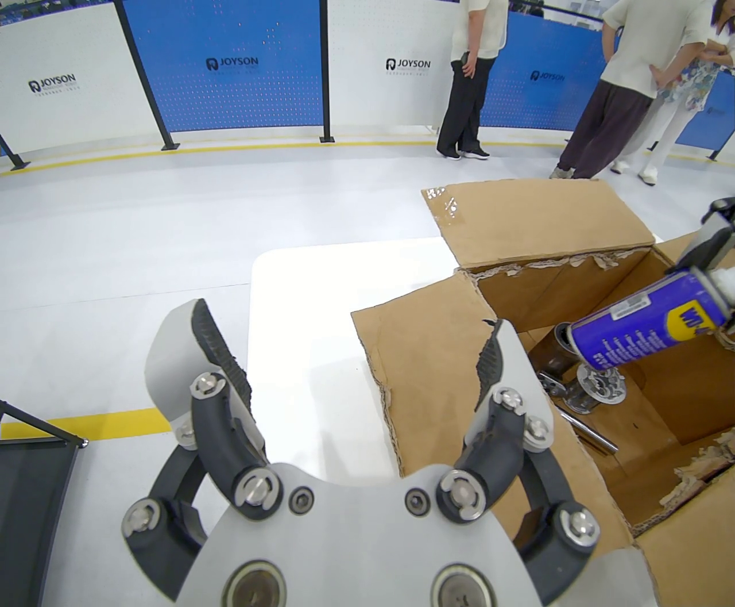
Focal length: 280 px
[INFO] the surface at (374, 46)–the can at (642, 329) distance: 3.0 m
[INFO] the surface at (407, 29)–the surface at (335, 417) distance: 3.1 m
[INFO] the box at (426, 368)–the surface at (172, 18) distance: 3.1 m
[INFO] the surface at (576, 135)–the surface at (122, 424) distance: 3.3 m
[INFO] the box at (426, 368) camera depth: 0.2 m
